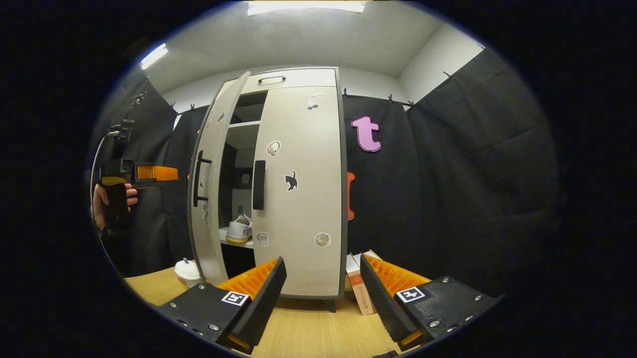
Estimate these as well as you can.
[INFO] true distance the spot at (260,226) to the spot at (360,289): 37.0 cm
[INFO] camera-to-spot at (260,226) distance: 41.5 cm
[INFO] the spot at (290,250)/the spot at (446,210) closer to camera: The spot at (290,250)
[INFO] camera-to-spot at (355,151) distance: 91.1 cm
[INFO] closest between the spot at (313,185) and the spot at (385,236): The spot at (313,185)
[INFO] depth reading for the spot at (360,289): 36.5 cm
[INFO] Euclidean distance the spot at (385,236) to the spot at (290,250): 64.6 cm
